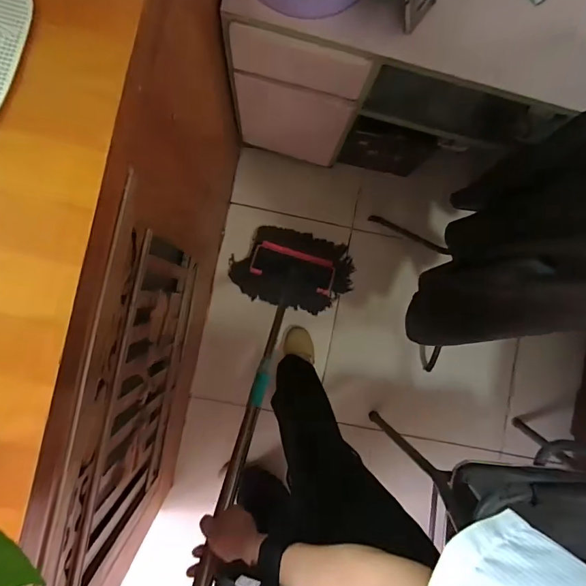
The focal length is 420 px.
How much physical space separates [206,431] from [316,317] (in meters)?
0.48

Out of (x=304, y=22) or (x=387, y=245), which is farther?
(x=387, y=245)

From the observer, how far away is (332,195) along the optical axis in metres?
1.30

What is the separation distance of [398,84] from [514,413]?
1.12m

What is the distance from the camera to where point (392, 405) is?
135.0 cm

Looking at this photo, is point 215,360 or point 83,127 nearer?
point 83,127

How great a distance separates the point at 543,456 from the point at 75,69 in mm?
1116

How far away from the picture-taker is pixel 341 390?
136.3 centimetres

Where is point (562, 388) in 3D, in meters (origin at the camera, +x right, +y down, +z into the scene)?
(0.908, 0.318, 1.396)

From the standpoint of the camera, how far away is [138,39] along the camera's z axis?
37.2 centimetres

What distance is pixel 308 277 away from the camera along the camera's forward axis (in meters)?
1.26

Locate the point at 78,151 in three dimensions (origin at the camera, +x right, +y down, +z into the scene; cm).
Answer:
(-18.5, -12.3, 35.8)

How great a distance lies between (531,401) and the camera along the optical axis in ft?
4.56

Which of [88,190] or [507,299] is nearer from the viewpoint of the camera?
[88,190]

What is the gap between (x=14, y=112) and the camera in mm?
357

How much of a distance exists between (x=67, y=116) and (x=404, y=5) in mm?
568

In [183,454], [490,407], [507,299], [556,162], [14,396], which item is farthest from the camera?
[490,407]

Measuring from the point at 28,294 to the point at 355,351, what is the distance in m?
1.12

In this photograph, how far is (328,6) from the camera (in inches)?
28.11

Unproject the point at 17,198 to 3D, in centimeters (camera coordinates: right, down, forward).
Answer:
(-23.2, -8.1, 35.2)

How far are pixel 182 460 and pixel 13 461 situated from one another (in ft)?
3.14

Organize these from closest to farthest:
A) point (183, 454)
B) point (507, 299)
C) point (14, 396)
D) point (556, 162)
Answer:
point (14, 396) < point (507, 299) < point (556, 162) < point (183, 454)

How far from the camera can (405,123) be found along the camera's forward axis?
98.1 centimetres
